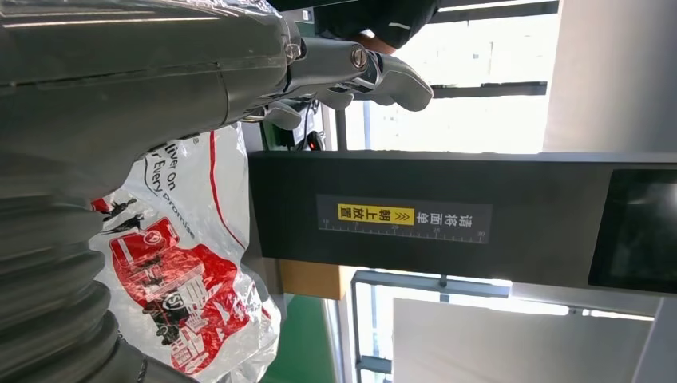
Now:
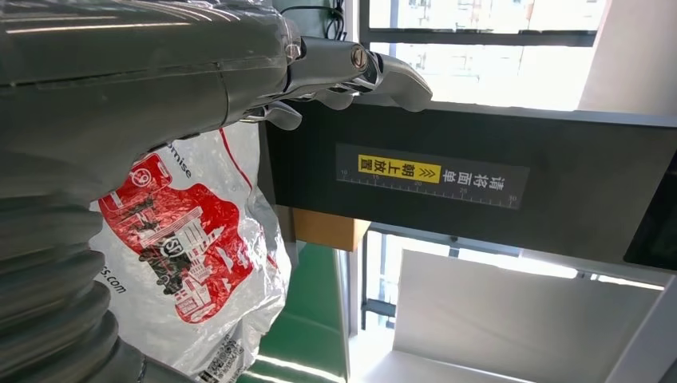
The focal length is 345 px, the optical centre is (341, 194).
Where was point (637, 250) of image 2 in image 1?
[597, 274]
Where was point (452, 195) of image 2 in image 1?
[426, 235]
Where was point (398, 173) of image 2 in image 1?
[376, 218]
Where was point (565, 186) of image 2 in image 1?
[525, 219]
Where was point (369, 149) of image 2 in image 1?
[347, 198]
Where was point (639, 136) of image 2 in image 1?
[578, 172]
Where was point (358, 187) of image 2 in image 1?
[340, 234]
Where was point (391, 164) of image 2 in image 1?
[369, 211]
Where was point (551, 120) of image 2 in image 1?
[503, 163]
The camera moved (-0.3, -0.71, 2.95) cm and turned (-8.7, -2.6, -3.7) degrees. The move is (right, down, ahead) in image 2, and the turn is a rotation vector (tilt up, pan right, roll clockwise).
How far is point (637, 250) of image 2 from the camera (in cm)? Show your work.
In image 1: (597, 274)
Lens distortion: small
Without the rotation = (597, 274) rotated by (8.7, 2.6, 3.7) degrees = (610, 239)
Disparity in x = 610 - 637 = -27 px
Pixels from centre = 610 - 341 = 269 px
Depth = (focal length * move right - pixels from centre * move ahead) / disparity = (345 * (-0.3) - 269 * 2.95) / (-27) = (-103.5 - 793.55) / (-27) = -897.05 / (-27) = 33.2 cm
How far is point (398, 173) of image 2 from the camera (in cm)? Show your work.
In image 1: (376, 218)
Lens distortion: small
Without the rotation = (376, 218) rotated by (8.7, 2.6, 3.7) degrees = (392, 168)
Disparity in x = 392 - 398 = -6 px, too small to triangulate
Depth ~ 39.2 cm
